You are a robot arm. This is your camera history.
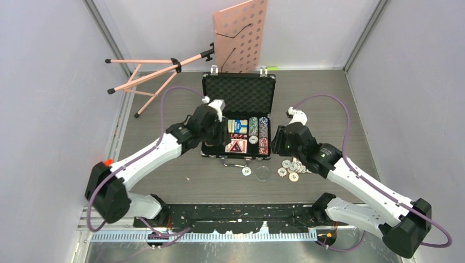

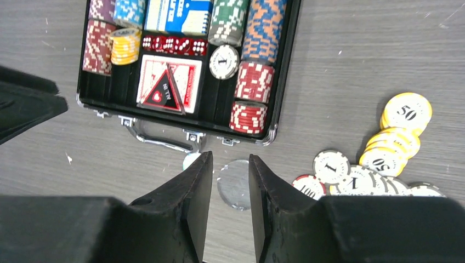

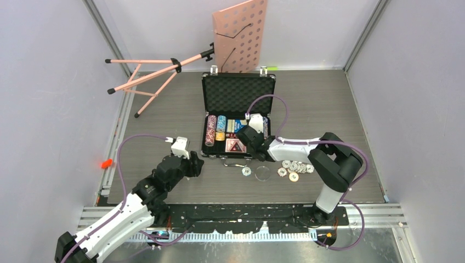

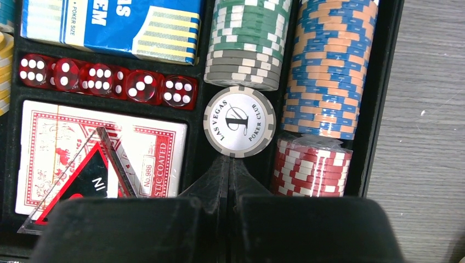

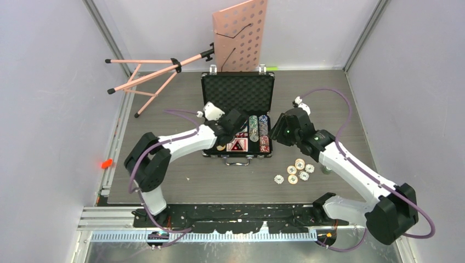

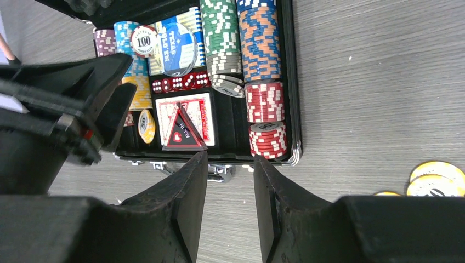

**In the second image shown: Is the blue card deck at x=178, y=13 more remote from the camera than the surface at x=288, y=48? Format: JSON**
{"value": true}

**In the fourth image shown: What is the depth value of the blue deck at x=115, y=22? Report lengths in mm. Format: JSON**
{"value_mm": 122}

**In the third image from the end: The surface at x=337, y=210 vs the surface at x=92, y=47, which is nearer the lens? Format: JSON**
{"value": "surface at x=337, y=210"}

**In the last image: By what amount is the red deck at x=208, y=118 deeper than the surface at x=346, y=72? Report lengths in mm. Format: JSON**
{"value_mm": 55}

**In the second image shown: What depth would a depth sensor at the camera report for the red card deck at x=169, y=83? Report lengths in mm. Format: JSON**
{"value_mm": 299}

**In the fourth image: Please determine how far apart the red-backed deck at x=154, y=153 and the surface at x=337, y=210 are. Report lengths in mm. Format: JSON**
{"value_mm": 114}

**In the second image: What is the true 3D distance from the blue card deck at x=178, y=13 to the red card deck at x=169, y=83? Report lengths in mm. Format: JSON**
{"value_mm": 89}

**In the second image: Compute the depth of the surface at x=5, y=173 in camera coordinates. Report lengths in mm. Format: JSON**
{"value_mm": 464}

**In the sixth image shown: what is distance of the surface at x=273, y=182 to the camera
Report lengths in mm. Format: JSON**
{"value_mm": 95}

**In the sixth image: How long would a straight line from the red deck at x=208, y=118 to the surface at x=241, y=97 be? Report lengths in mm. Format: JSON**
{"value_mm": 49}

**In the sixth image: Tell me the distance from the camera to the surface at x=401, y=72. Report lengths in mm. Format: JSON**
{"value_mm": 215}

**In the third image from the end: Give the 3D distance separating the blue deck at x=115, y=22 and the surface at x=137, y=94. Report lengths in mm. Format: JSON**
{"value_mm": 39}

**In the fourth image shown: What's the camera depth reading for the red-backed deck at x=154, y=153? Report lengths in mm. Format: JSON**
{"value_mm": 131}

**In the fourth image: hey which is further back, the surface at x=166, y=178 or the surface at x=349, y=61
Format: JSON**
{"value": "surface at x=166, y=178"}

